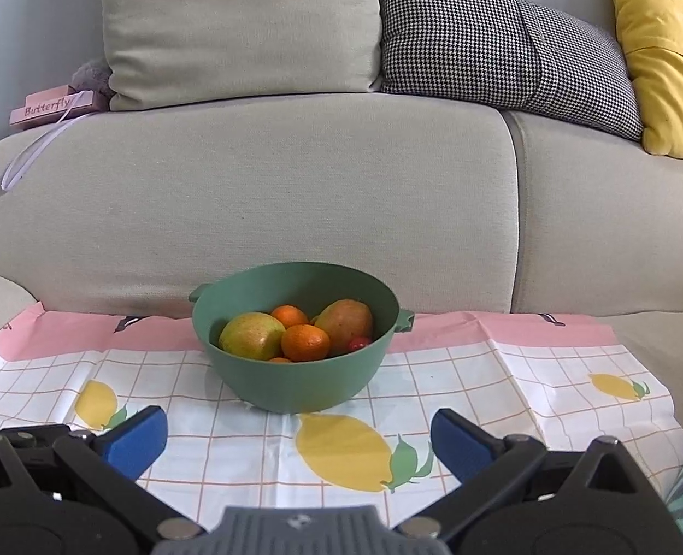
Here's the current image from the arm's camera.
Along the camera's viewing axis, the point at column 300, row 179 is 51cm out.
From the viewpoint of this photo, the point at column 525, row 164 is 54cm away.
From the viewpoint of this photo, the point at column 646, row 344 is 47cm away.
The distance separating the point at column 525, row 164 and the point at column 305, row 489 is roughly 51cm.
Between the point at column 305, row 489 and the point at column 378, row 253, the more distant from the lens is the point at column 378, row 253.
